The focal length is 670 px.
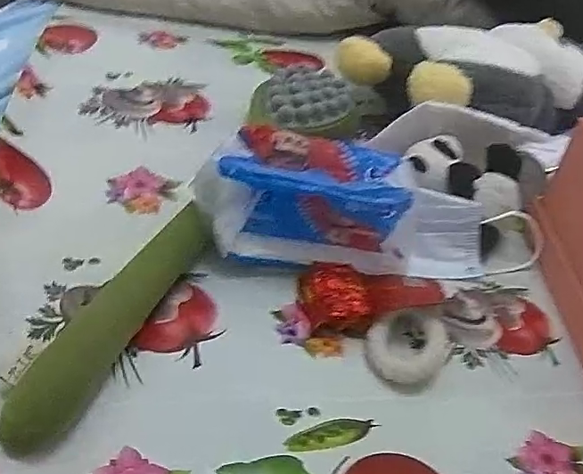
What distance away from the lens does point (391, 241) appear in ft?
1.532

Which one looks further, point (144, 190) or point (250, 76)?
point (250, 76)

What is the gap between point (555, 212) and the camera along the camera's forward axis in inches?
20.73

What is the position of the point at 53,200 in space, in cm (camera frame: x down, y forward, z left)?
(-3.2, 48.4, 18.1)

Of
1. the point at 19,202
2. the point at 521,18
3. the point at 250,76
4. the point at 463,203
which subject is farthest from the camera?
the point at 521,18

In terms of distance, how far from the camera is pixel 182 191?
527 mm

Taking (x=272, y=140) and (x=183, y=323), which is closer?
(x=183, y=323)

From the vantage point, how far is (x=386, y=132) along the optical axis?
22.32 inches

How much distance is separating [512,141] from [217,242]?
28.3 cm

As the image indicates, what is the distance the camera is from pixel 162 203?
51.0 cm

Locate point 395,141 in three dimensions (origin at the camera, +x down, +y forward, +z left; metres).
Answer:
(-0.082, 0.563, -0.086)

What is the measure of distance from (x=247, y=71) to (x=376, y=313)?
35.1 cm

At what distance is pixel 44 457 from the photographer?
0.329 metres

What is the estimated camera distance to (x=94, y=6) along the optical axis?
2.478ft

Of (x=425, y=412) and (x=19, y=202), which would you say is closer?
(x=425, y=412)

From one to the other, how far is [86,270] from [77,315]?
6.8 centimetres

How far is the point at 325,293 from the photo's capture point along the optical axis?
0.442 metres

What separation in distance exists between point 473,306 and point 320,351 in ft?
0.441

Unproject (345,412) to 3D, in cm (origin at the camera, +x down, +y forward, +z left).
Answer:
(10.4, 38.9, -3.1)

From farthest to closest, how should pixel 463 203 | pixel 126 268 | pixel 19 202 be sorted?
pixel 463 203 → pixel 19 202 → pixel 126 268

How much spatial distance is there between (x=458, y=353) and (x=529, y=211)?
0.623ft

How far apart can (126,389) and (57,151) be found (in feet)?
0.796

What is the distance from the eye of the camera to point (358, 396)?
1.308 feet
